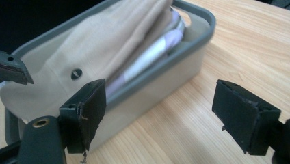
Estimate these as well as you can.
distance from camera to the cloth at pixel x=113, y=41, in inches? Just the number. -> 6.6
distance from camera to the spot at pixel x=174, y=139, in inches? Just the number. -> 7.7
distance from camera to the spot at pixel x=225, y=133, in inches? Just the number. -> 7.4
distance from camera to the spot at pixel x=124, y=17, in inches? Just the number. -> 6.9
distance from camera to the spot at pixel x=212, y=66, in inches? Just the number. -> 9.8
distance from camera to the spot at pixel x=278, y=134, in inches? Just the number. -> 2.4
